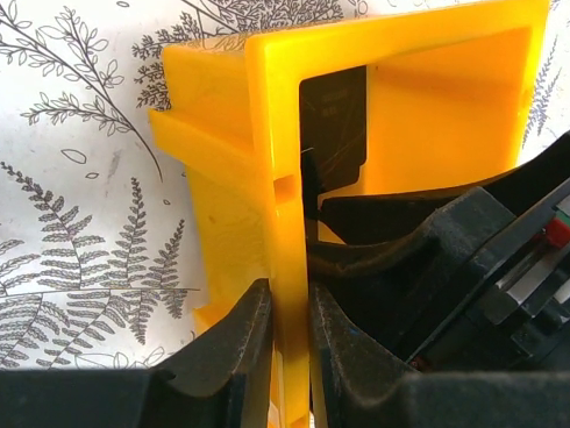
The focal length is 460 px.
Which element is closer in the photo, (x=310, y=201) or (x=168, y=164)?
(x=168, y=164)

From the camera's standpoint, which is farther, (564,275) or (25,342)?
(25,342)

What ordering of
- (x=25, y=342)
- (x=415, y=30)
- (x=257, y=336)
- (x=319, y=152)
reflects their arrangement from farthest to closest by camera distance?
(x=319, y=152), (x=25, y=342), (x=415, y=30), (x=257, y=336)

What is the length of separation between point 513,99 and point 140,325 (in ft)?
0.590

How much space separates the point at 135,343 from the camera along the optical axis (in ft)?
0.669

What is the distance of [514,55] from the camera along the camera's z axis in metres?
0.165

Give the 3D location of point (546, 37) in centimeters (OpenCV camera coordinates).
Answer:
(17.0, -11.4, 29.5)

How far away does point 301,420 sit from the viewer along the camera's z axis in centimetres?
15.4

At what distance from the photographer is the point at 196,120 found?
15.2 centimetres

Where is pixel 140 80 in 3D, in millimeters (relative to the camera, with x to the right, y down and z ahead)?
(-52, -47, 166)

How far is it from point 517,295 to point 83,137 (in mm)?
145

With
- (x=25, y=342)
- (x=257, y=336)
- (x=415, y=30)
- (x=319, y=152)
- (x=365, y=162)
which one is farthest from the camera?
(x=365, y=162)

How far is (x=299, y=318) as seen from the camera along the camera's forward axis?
0.442ft

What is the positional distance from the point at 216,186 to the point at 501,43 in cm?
11.7

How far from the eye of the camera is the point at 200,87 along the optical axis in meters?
0.145

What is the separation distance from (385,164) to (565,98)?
197 mm

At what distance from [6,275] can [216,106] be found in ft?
0.327

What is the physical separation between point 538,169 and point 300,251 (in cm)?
8.8

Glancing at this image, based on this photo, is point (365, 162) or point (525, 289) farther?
point (365, 162)

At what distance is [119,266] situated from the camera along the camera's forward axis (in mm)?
187

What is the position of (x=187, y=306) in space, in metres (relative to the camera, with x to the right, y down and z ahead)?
(-0.046, 0.043, 0.213)

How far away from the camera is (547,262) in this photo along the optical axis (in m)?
0.105

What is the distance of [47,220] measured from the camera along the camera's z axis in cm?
16.5
